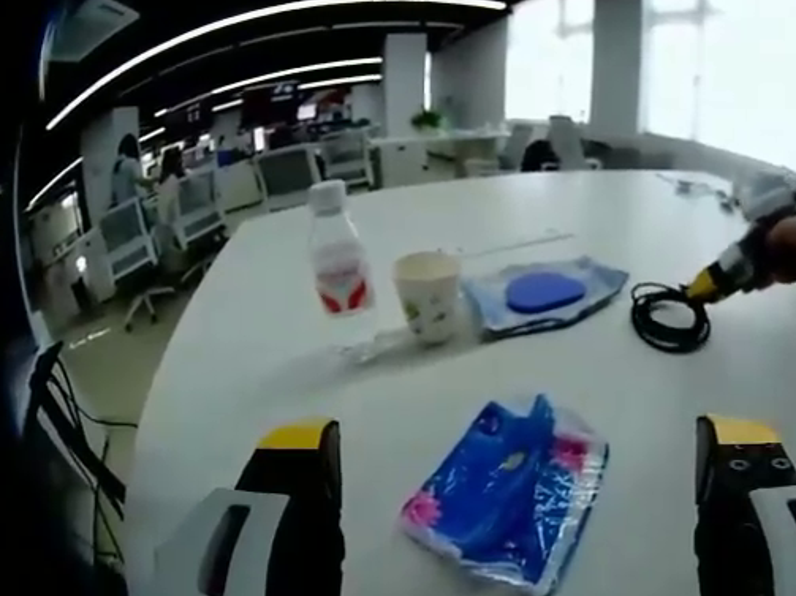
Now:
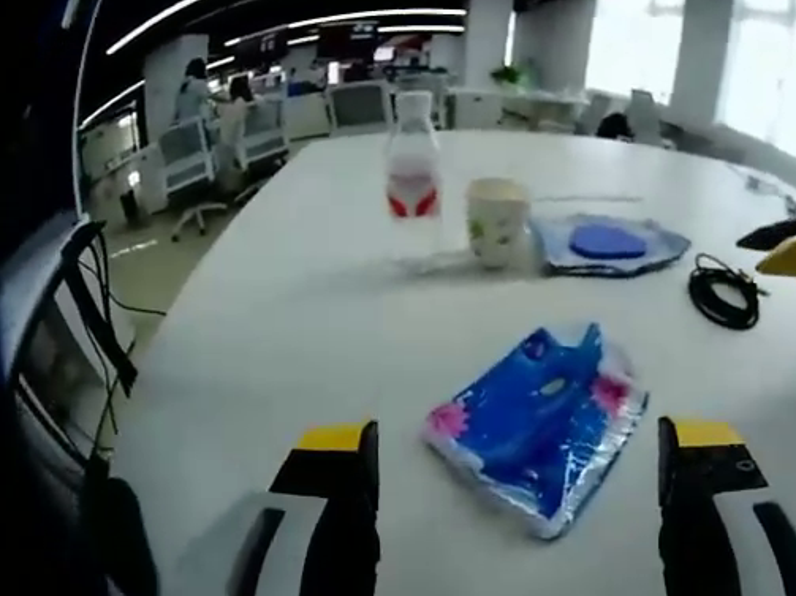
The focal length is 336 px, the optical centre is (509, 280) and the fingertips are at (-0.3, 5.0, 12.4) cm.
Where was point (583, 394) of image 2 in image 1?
[543, 461]
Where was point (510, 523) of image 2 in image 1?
out of view
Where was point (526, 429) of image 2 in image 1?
[495, 507]
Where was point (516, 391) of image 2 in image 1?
[479, 471]
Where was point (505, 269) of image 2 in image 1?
[446, 344]
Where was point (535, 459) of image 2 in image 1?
[510, 532]
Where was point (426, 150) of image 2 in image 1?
[348, 241]
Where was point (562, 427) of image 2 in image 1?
[530, 497]
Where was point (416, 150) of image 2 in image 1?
[339, 242]
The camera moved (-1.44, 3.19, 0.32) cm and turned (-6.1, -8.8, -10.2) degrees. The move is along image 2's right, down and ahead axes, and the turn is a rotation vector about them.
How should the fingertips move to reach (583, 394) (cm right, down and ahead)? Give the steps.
Same point in image 1: (543, 461)
Lens distortion: too large to triangulate
Estimated depth ≈ 21.5 cm
Right of the camera ≈ 5.0 cm
Down from the camera ≈ 7.7 cm
Offset = (right, down, depth) − fingertips = (5.0, 7.7, 21.5) − (-0.3, 5.0, 12.4) = (5.3, 2.7, 9.1) cm
Would the fingertips close on that exact spot? no
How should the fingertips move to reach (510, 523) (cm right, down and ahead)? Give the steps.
Same point in image 1: out of view, so can't triangulate
Estimated depth ≈ 15.0 cm
Right of the camera ≈ 0.0 cm
Down from the camera ≈ 13.4 cm
Offset = (right, down, depth) − fingertips = (0.0, 13.4, 15.0) − (-0.3, 5.0, 12.4) = (0.3, 8.4, 2.6) cm
Would the fingertips close on that exact spot? no
